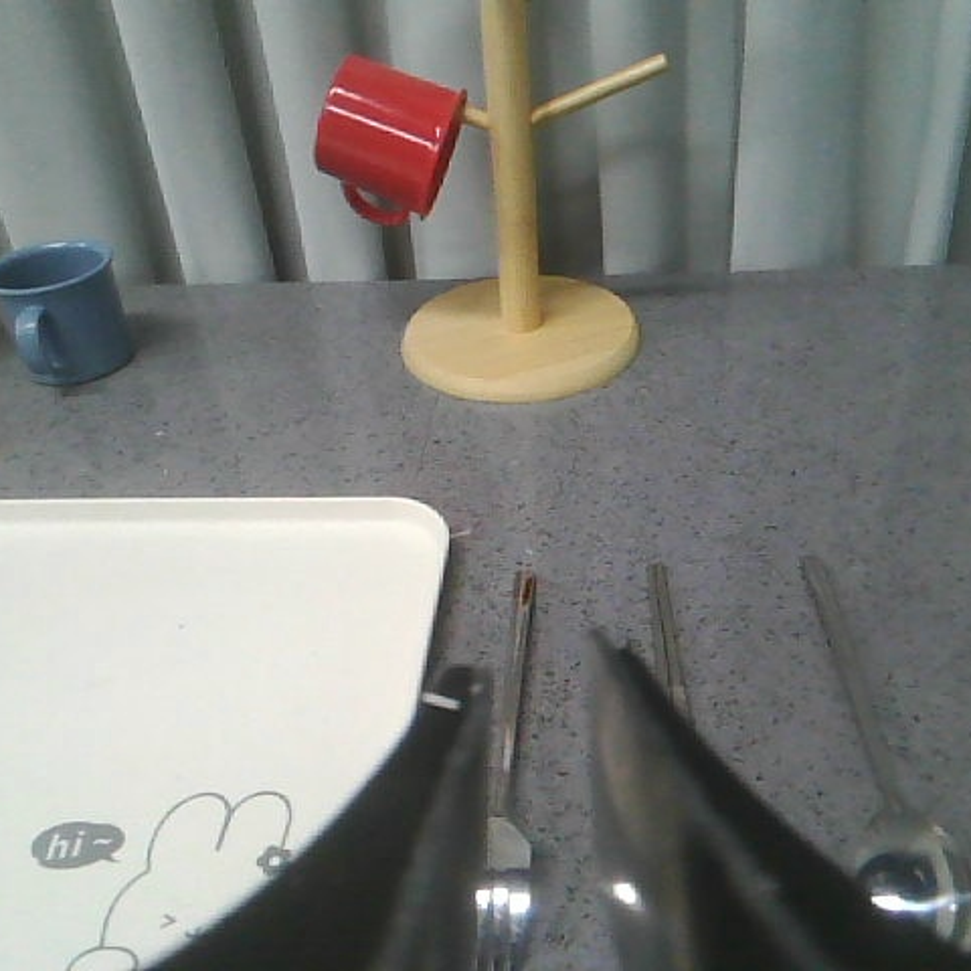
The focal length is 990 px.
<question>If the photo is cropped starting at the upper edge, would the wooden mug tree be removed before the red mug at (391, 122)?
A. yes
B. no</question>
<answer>B.</answer>
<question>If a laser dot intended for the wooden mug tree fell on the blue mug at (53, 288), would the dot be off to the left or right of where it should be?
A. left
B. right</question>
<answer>A.</answer>
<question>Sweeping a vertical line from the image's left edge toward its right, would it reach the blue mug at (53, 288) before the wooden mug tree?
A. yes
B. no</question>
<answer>A.</answer>
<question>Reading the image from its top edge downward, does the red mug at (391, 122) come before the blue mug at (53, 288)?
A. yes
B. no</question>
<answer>A.</answer>
